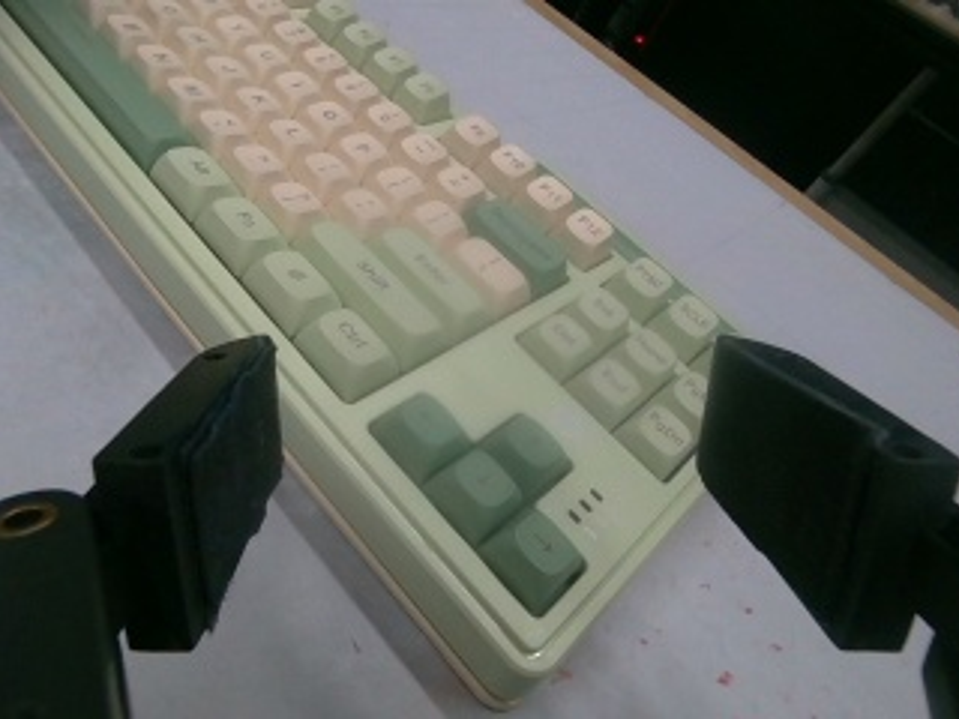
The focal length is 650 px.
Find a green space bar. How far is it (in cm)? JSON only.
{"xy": [148, 127], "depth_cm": 18.8}
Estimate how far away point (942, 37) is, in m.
0.954
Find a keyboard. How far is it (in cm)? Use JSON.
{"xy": [328, 211], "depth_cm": 19.5}
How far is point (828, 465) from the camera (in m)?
0.074
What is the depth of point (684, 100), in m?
1.783
